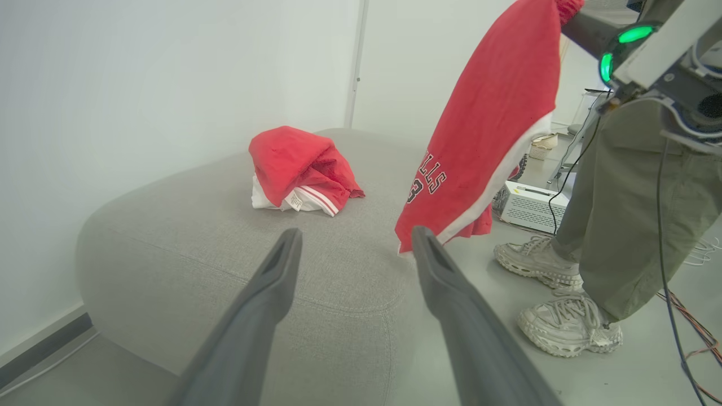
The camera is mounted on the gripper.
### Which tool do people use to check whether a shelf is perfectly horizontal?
A spirit level

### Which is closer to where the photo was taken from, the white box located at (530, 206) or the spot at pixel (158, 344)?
spot at pixel (158, 344)

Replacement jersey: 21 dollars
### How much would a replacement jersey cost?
21 dollars

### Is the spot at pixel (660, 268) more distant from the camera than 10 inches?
Yes.

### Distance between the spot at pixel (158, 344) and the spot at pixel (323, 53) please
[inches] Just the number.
52.1

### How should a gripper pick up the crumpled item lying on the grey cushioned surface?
Gently pinch a fold of the fabric and lift

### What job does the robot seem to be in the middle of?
Handling clothes, maybe folding or sorting

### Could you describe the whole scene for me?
A red and white piece of clothing lies crumpled on a rounded grey upholstered seat, while another with lettering hangs from a robot arm with green lights. Someone in loose trousers and pale sneakers stands on the right, near some cables. The walls behind are plain and white, and two dark gripper fingers reach in from the bottom.

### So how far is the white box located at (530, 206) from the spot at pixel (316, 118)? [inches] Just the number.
45.5

